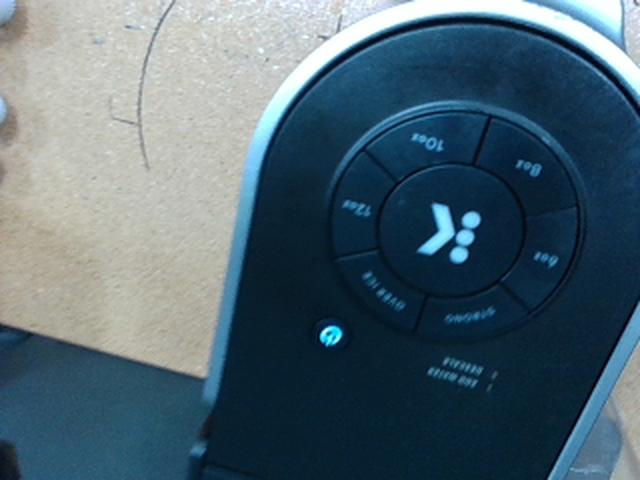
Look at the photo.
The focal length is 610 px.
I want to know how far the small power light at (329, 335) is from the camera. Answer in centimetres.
18.6 centimetres

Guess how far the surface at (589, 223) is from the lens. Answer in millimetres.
160 millimetres

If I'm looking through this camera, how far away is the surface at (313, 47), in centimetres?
45.6 centimetres

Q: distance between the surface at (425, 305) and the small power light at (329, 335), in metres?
0.031 metres

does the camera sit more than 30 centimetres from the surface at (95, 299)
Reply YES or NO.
YES

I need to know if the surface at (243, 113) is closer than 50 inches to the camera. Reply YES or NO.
YES

